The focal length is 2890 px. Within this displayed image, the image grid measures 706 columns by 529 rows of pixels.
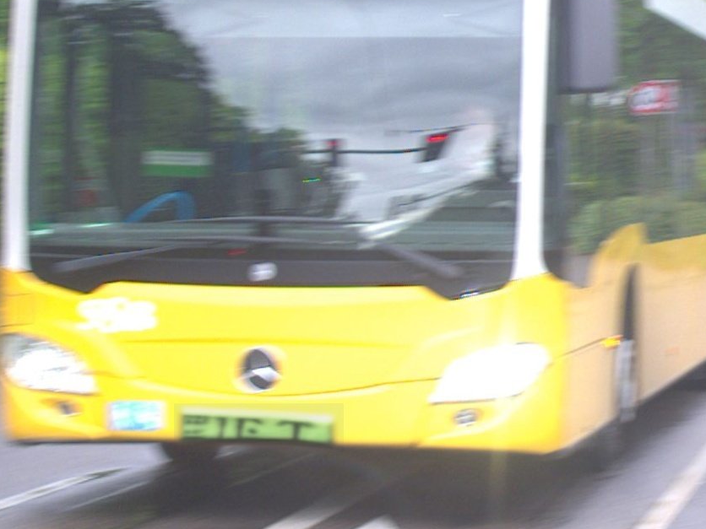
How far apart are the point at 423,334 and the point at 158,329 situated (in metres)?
1.16

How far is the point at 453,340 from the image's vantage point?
12.3 metres

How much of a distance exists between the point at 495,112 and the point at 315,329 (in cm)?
158

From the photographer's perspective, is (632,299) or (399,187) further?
(632,299)

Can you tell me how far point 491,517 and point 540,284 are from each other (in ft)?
3.33

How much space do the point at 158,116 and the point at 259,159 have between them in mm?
552

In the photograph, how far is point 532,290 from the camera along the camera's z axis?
12.3 meters

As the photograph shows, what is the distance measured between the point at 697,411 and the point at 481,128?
5206 mm

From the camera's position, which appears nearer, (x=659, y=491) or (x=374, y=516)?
(x=374, y=516)

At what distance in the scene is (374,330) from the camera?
1236 cm

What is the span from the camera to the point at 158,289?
41.3 feet

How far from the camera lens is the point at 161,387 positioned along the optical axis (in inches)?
495

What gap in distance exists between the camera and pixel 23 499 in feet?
43.8

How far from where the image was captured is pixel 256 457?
40.9ft

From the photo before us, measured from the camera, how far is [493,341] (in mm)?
12297

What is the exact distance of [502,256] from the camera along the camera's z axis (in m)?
12.3

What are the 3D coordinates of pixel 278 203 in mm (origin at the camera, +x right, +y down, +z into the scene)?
(-330, -267, 12832)

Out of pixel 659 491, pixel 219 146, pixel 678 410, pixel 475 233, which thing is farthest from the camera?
pixel 678 410

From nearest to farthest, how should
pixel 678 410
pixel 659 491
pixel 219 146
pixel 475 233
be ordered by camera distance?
1. pixel 475 233
2. pixel 659 491
3. pixel 219 146
4. pixel 678 410

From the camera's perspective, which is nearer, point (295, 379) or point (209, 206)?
point (295, 379)

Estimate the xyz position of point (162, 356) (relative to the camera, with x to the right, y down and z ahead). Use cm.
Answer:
(-82, 39, 1260)

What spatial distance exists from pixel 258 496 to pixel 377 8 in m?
2.18

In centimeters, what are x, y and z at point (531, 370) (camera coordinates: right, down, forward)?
(75, 45, 1225)
